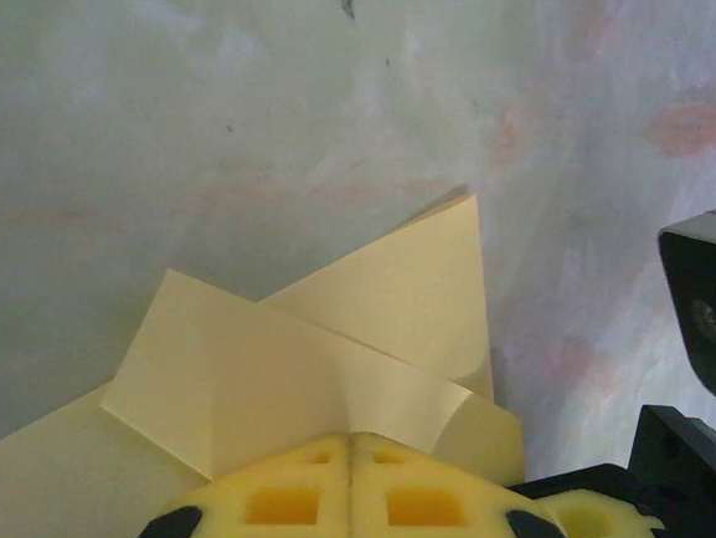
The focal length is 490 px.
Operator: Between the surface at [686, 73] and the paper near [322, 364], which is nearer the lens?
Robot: The paper near [322, 364], it seems.
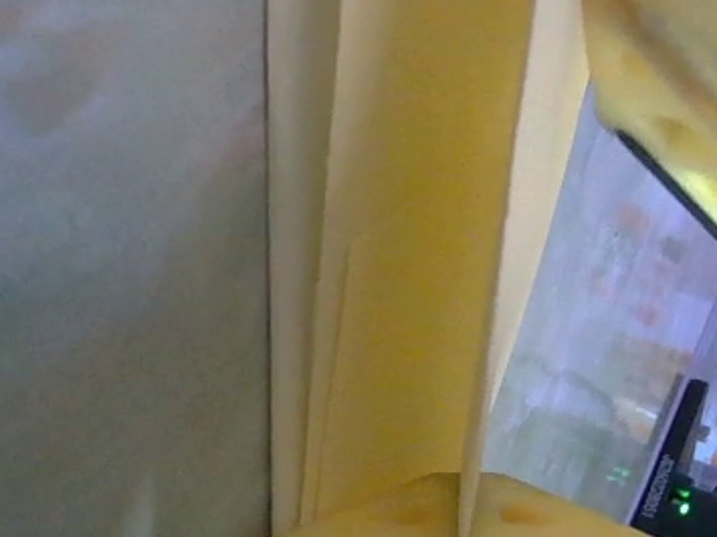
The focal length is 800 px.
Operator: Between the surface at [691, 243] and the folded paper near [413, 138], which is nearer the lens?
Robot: The folded paper near [413, 138], it seems.
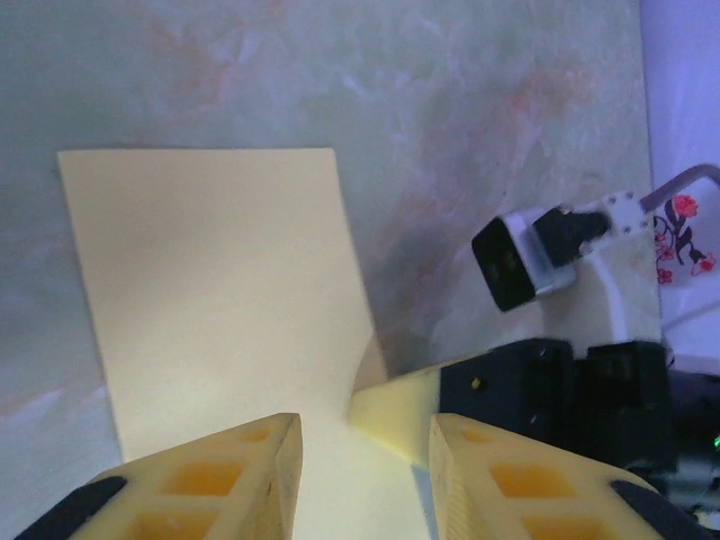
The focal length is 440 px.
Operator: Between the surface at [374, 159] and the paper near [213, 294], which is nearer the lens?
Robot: The paper near [213, 294], it seems.
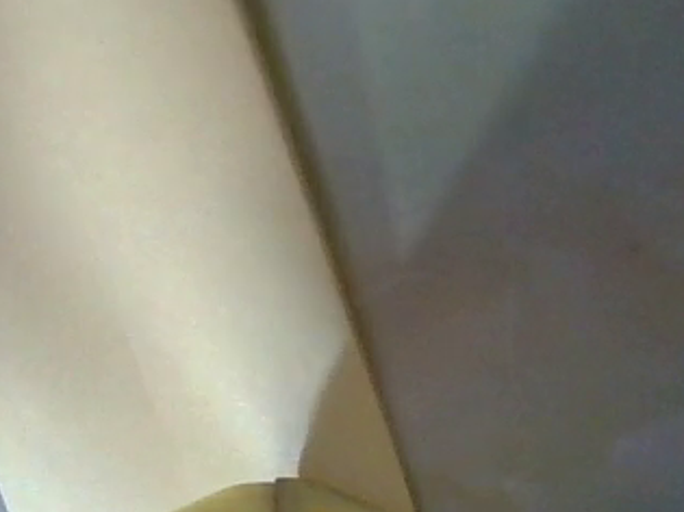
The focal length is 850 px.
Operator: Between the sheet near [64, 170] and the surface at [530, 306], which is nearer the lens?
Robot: The surface at [530, 306], it seems.
